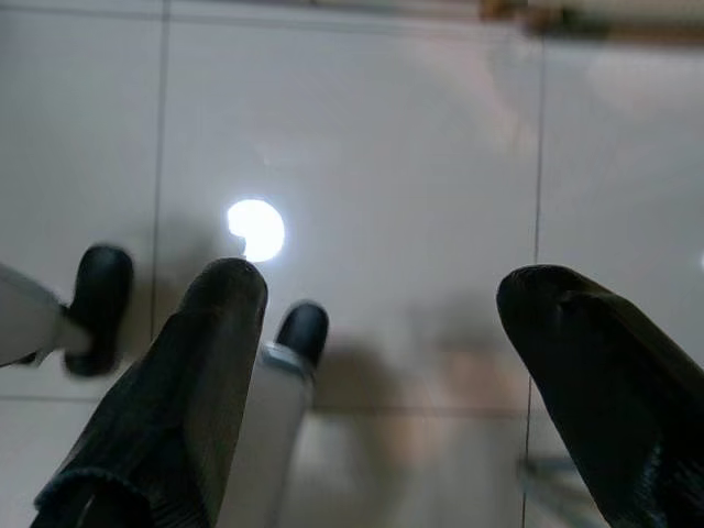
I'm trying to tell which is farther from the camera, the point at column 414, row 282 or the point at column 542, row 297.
point at column 414, row 282
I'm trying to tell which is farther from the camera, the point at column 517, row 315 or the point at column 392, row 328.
point at column 392, row 328
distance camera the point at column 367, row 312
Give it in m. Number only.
0.654
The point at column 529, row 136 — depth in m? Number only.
0.670
